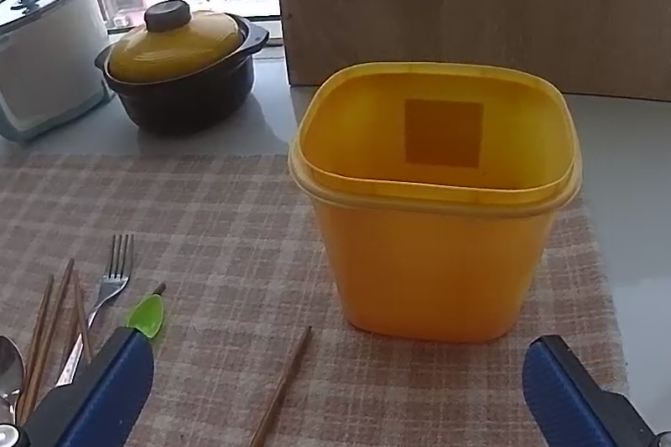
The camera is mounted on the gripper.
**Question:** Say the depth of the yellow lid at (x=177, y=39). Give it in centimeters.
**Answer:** 48.9 centimeters

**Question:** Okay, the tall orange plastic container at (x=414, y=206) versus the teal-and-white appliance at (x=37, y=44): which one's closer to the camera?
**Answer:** the tall orange plastic container

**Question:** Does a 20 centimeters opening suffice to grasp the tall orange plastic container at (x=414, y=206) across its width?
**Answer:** yes

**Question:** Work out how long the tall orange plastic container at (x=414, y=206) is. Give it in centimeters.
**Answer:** 17.1 centimeters

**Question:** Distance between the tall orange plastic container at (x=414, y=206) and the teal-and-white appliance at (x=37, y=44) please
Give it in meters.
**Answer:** 0.499 meters

